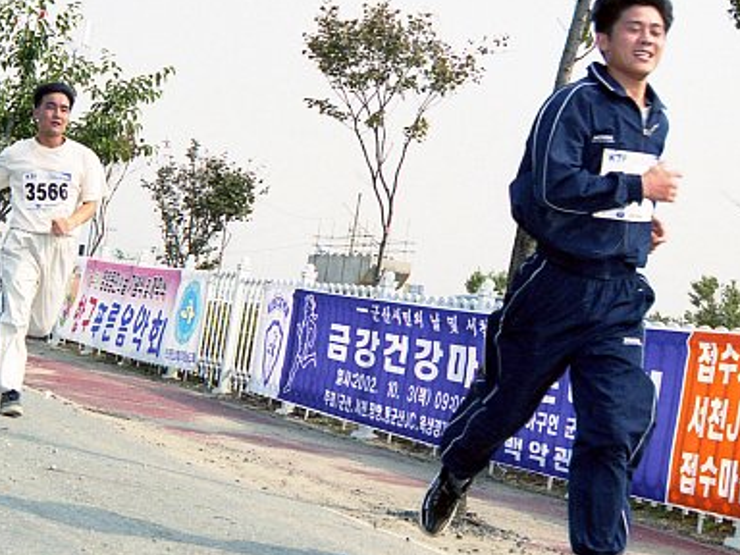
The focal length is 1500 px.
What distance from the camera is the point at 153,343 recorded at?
2142cm

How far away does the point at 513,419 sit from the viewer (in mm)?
5404

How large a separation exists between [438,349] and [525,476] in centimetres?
138

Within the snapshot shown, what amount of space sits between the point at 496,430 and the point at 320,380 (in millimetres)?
10714

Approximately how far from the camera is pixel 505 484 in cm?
1279

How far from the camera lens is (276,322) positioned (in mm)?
17553

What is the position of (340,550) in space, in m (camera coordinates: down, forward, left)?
(1.10, 6.06, 0.12)

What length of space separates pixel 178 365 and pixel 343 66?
17.3 m

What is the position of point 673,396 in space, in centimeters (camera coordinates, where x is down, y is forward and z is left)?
(85, 1101, -218)

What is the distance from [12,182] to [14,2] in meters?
12.4

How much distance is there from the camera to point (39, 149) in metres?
9.67

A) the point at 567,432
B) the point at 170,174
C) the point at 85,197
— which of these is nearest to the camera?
the point at 85,197

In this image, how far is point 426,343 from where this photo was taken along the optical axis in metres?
13.9

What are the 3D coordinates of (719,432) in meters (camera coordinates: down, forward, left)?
(1.06, 10.50, -2.39)

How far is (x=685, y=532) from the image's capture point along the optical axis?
10.8 m

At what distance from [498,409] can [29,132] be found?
1700cm

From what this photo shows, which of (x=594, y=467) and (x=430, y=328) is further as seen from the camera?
(x=430, y=328)

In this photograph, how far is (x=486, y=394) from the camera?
5522 millimetres

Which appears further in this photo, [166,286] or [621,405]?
[166,286]

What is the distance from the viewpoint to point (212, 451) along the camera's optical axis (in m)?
10.7

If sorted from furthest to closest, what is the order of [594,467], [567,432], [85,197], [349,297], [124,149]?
1. [124,149]
2. [349,297]
3. [567,432]
4. [85,197]
5. [594,467]

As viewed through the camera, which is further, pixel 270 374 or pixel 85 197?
pixel 270 374

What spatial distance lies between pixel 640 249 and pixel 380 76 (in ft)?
104
